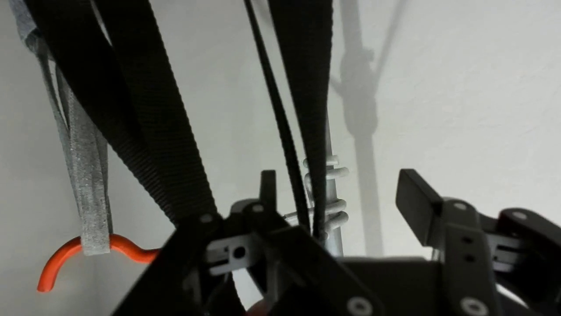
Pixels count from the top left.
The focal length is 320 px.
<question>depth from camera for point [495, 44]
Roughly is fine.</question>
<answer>Approx. 0.41 m.</answer>
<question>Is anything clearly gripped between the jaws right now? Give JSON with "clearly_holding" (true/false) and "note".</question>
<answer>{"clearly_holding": false, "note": "Straps pass close to the left jaw, but nothing is clearly clamped between the jaws."}</answer>
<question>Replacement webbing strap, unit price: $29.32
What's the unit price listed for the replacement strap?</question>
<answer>$29.32 per strap</answer>
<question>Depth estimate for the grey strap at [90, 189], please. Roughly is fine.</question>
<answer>Approx. 0.31 m.</answer>
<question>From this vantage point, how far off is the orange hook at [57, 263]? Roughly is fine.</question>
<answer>Approx. 0.33 m.</answer>
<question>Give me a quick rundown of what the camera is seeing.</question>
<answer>Dark gripper parts fill the bottom of the frame, in front of a pale wall with shadows on it. Wide and narrow black straps run down through the middle, with a metal rail and light-coloured hooks or pegs behind them. On the left, a grey fabric loop has an orange curved hook at its end.</answer>
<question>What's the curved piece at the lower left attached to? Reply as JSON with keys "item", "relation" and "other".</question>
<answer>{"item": "orange curved hook", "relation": "at the lower end of", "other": "grey fabric loop"}</answer>
